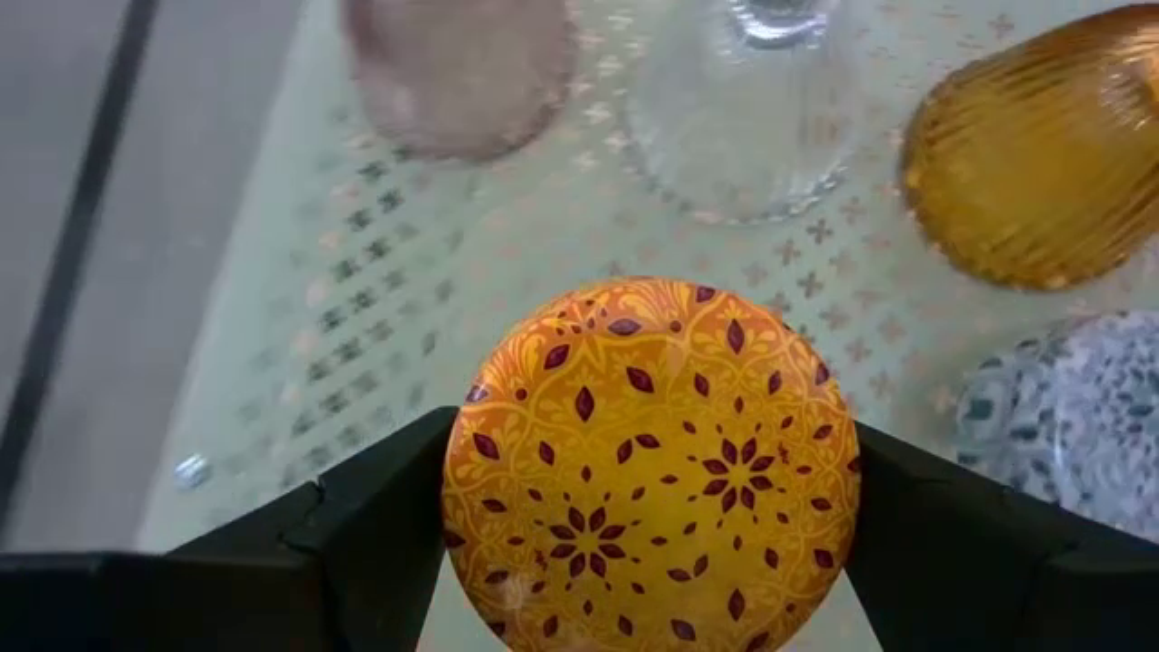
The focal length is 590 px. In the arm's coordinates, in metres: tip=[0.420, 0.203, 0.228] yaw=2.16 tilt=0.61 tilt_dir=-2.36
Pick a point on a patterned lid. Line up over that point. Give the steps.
Patterned lid: pixel (654, 480)
Going straight down, the gripper lands at: (638, 431)
Error right in the image ~ 0.004 m
Error up in the image ~ -0.009 m
Image right, in the arm's axes = (cos(yaw), sin(yaw)) = (cos(2.16), sin(2.16)) = (-0.556, 0.831)
Image up, in the arm's axes = (-sin(yaw), cos(yaw)) = (-0.831, -0.556)
Move = error right * image right + error up * image up = 0.004 * (-0.556, 0.831) + (-0.009) * (-0.831, -0.556) = (0.005, 0.008) m
Goal = tip + move = (0.420, 0.203) + (0.005, 0.008) = (0.425, 0.211) m
Distance to move = sqrt(0.005**2 + 0.008**2) = 0.009 m
Lined up to begin with (within 0.02 m)? 0.009 < 0.02, so yes
